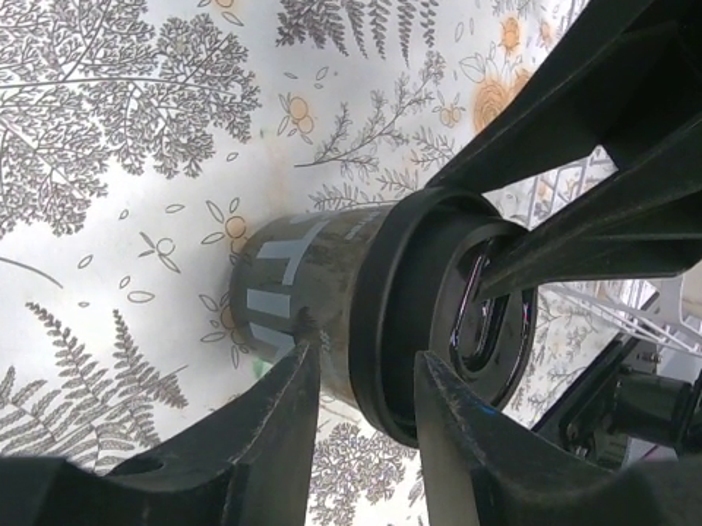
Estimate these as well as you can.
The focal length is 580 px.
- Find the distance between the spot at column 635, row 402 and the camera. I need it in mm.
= 497
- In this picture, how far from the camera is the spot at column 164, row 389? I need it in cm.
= 22
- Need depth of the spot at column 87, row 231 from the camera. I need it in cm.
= 20
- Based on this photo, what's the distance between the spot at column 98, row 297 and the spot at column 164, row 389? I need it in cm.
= 4
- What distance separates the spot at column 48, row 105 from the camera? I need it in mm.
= 190
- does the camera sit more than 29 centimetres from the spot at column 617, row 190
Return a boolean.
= False
